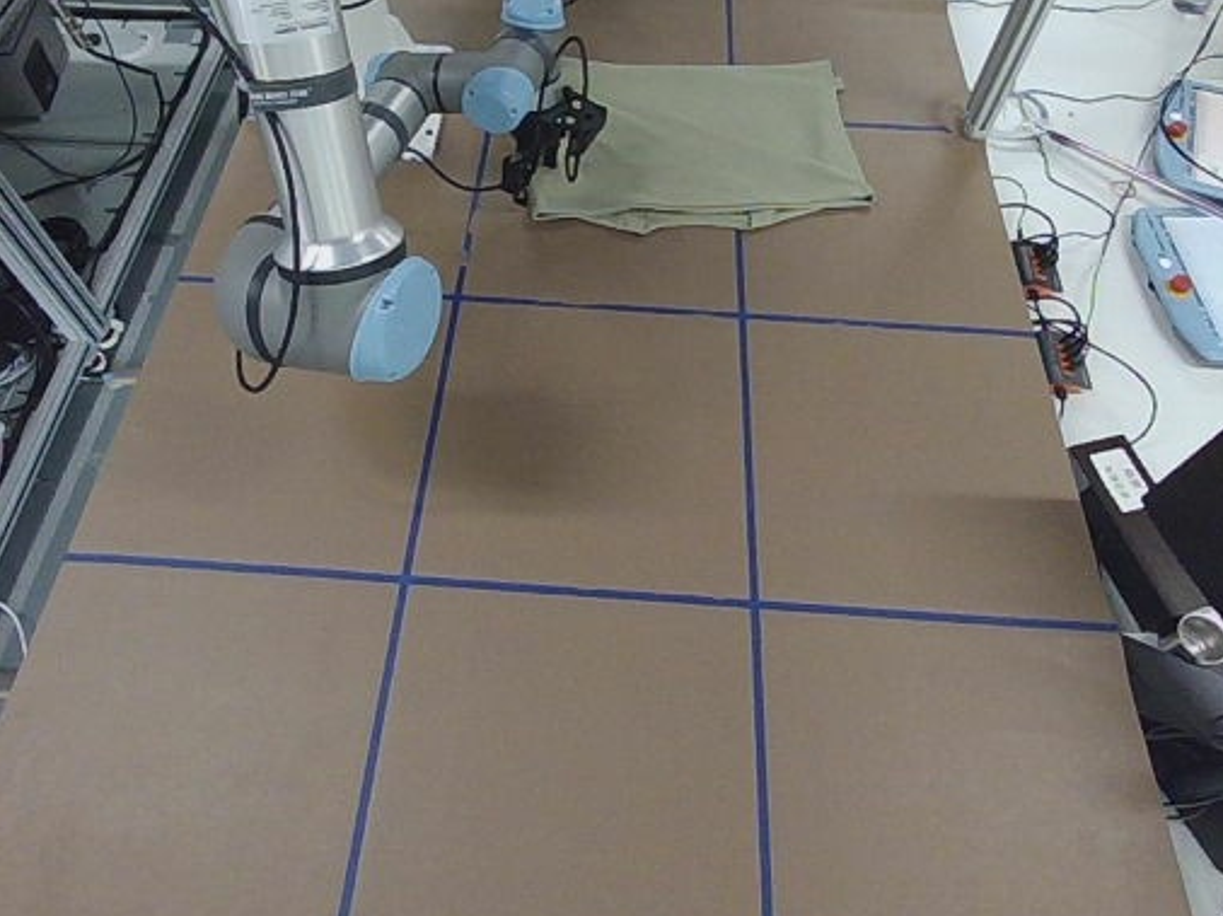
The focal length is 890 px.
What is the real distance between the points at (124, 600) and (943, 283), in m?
1.13
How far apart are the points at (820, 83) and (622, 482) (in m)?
0.79
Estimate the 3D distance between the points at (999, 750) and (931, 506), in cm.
27.1
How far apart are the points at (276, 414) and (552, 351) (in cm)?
36.6
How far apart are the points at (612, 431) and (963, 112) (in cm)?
80.6
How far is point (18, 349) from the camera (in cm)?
202.3
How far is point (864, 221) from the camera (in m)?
1.34
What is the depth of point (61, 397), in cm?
201.6
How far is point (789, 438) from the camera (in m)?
1.12
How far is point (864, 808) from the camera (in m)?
0.89
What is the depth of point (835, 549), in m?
1.04
